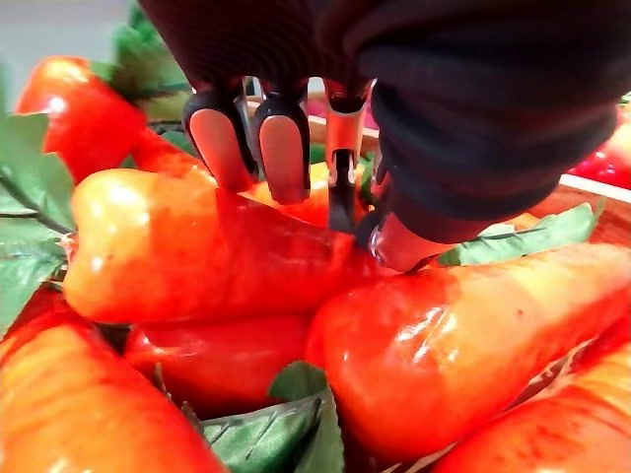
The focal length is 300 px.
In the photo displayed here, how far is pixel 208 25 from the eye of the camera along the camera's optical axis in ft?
0.211

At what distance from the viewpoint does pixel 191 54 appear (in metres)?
0.073

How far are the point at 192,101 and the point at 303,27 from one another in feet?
0.137

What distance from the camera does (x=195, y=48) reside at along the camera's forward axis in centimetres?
7.1

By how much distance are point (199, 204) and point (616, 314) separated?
0.148 m

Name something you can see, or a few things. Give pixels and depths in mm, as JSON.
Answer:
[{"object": "carrots", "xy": [196, 246], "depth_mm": 86}]

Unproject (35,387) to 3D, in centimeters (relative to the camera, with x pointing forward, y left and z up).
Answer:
(6.6, 6.4, -3.1)

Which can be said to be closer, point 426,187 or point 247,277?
point 426,187

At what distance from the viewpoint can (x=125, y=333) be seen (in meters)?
0.089

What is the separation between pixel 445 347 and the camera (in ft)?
0.254

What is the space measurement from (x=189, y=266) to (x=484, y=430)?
0.296ft

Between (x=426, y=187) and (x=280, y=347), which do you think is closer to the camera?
(x=426, y=187)

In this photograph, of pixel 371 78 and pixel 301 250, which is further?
pixel 301 250

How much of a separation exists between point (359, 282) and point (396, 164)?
0.044 metres

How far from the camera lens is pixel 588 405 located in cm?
7.8

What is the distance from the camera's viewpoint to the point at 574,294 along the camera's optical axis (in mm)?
95

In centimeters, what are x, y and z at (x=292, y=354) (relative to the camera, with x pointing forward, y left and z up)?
(9.4, 1.0, -3.4)

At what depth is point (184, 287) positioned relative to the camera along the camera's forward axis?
0.084 meters
